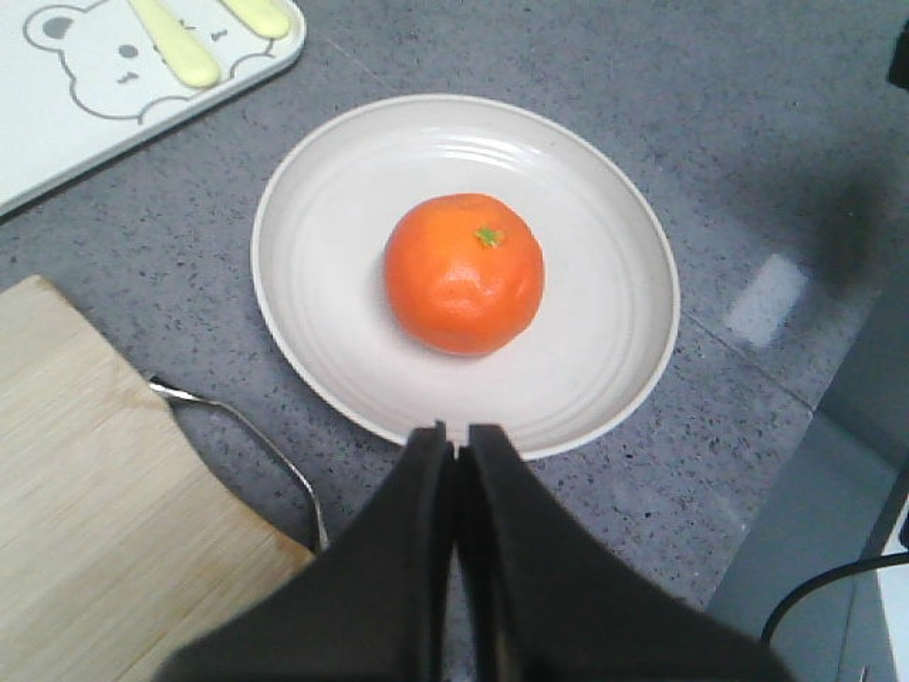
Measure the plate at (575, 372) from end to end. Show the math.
True size: about 19.7 cm
Opposite edges: (252, 247), (678, 299)
Apparent size = sqrt((678 - 252)^2 + (299 - 247)^2) = 429 px
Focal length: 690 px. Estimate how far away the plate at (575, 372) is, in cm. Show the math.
Distance from the camera = focal length * true size / apparent size = 690 * 19.7 / 429 = 31.7 cm
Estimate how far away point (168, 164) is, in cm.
34.8
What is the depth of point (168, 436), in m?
0.265
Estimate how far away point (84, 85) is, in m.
0.357
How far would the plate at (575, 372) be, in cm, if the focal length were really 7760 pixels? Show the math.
Distance from the camera = focal length * true size / apparent size = 7760 * 19.7 / 429 = 356.3 cm
